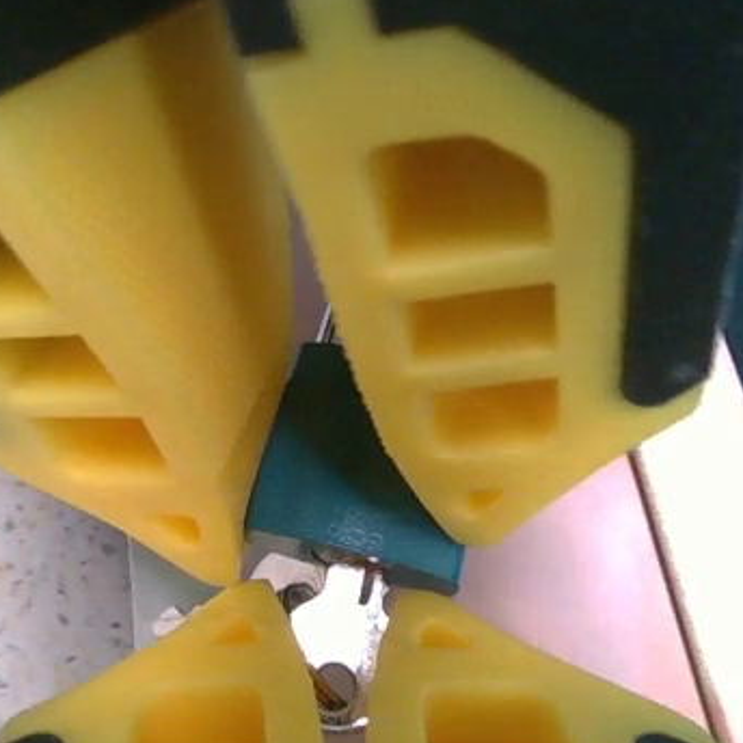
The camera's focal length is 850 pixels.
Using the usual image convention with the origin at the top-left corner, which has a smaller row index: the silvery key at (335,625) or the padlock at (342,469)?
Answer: The padlock.
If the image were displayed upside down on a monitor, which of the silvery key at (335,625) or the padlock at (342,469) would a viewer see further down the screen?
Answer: The padlock.
